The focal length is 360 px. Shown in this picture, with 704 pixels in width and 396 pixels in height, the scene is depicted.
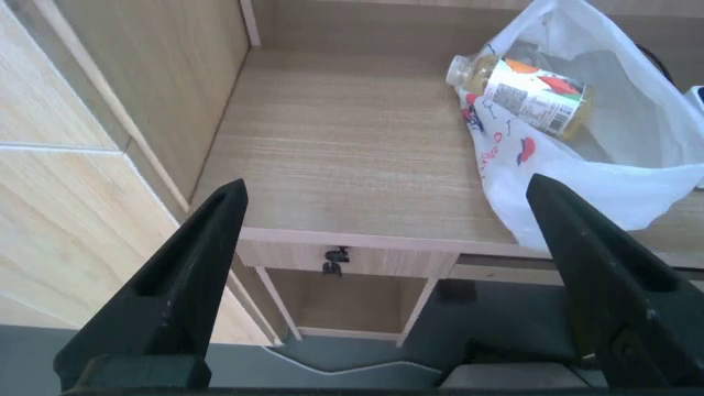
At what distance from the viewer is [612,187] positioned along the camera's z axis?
28.3 centimetres

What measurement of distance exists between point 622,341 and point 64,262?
0.623m

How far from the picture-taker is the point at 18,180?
32.8 cm

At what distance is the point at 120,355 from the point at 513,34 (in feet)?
1.729

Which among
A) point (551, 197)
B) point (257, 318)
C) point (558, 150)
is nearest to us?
point (551, 197)

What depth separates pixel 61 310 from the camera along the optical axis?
28.99 inches

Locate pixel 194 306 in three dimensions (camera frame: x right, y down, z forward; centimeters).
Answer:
(-3.9, 2.5, 8.8)

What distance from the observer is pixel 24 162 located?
0.303 m

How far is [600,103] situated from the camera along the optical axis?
1.410ft

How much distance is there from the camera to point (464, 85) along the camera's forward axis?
1.512 feet

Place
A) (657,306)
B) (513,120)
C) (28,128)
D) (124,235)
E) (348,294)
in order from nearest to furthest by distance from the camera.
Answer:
(657,306) < (28,128) < (513,120) < (124,235) < (348,294)

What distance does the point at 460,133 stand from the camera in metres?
0.452

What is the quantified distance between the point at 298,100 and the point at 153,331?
43.8 cm

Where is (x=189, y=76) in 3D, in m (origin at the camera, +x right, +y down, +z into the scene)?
(-0.168, -0.133, 0.372)

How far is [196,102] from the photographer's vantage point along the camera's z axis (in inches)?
15.29

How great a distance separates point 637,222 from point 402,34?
0.418 m

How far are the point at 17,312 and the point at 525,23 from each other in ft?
3.611

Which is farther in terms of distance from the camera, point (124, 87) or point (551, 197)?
point (124, 87)

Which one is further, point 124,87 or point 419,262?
point 419,262

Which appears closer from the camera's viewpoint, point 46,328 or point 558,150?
point 558,150

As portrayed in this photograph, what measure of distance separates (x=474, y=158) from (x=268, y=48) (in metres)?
0.342

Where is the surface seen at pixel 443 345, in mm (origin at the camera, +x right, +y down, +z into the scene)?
(248, 378, 959)

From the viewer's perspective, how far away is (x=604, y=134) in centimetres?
41.8
